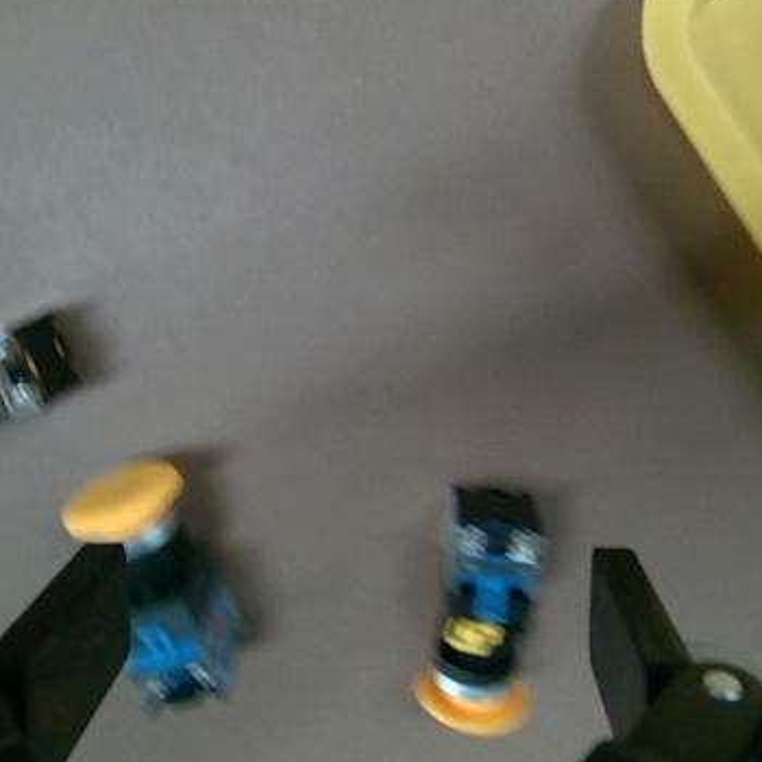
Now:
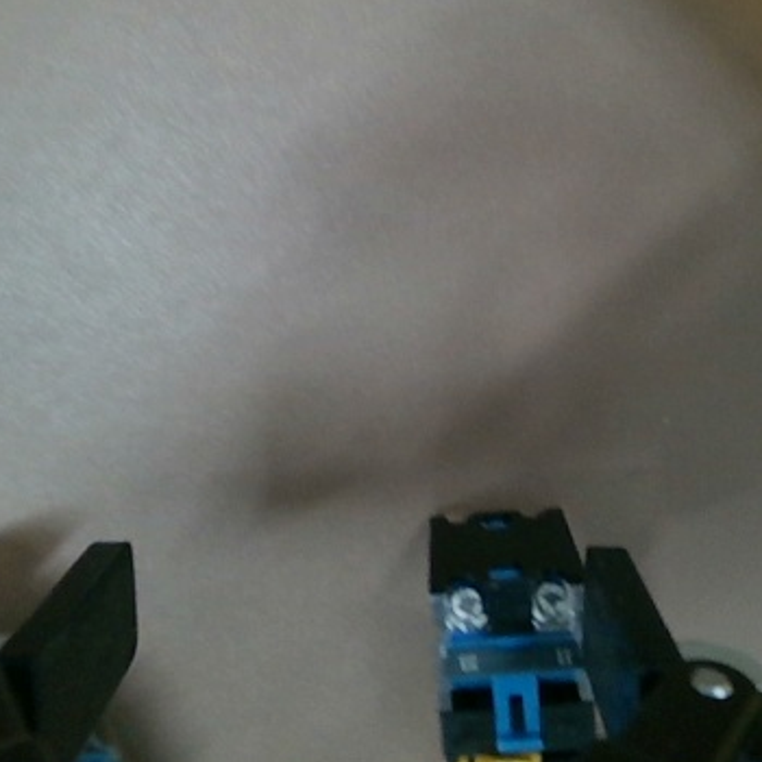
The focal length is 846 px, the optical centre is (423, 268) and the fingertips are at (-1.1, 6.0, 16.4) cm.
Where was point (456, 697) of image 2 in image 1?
[463, 588]
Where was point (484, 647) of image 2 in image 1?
[480, 560]
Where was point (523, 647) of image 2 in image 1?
[501, 563]
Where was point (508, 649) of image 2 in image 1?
[493, 563]
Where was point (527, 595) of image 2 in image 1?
[507, 535]
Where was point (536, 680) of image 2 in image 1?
[504, 582]
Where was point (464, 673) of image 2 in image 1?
[468, 573]
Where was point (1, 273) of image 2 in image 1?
[223, 289]
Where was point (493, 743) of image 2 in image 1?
[472, 612]
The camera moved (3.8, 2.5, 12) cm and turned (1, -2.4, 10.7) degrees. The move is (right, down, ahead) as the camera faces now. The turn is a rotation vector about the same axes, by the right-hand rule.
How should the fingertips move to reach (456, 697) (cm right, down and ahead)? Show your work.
Match in image 1: (463, 588)
Lens distortion: small
Without the rotation = (463, 588) rotated by (-1, 2.4, -10.7) degrees = (560, 590)
Shift in y = 590 − 697 = -107 px
Pixels from centre = 590 − 268 = 322 px
Depth = (focal length × move down − pixels from centre × move ahead) ÷ shift = (846 × 2.5 − 322 × 12) ÷ (-107) = (2115 − 3864) ÷ (-107) = -1749 ÷ (-107) = 16.3 cm
Right of the camera = (x − centre x) × depth ÷ focal length = (456 − 423) × 16.3 ÷ 846 = 0.6 cm
Down from the camera = (y − centre y) × depth ÷ focal length = (697 − 268) × 16.3 ÷ 846 = 8.3 cm
Offset = (right, down, depth) − fingertips = (0.6, 8.3, 16.3) − (-1.1, 6.0, 16.4) = (1.7, 2.3, -0.1) cm
Between the fingers? no
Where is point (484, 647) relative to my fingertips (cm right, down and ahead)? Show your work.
Match in image 1: (480, 560)
Lens distortion: small
Without the rotation = (480, 560) rotated by (-1, 2.4, -10.7) degrees = (571, 559)
Shift in y = 559 − 647 = -88 px
Pixels from centre = 559 − 268 = 291 px
Depth = (focal length × move down − pixels from centre × move ahead) ÷ shift = (846 × 2.5 − 291 × 12) ÷ (-88) = (2115 − 3492) ÷ (-88) = -1377 ÷ (-88) = 15.6 cm
Right of the camera = (x − centre x) × depth ÷ focal length = (484 − 423) × 15.6 ÷ 846 = 1.1 cm
Down from the camera = (y − centre y) × depth ÷ focal length = (647 − 268) × 15.6 ÷ 846 = 7.0 cm
Offset = (right, down, depth) − fingertips = (1.1, 7.0, 15.6) − (-1.1, 6.0, 16.4) = (2.2, 1.0, -0.8) cm
Between the fingers? maybe
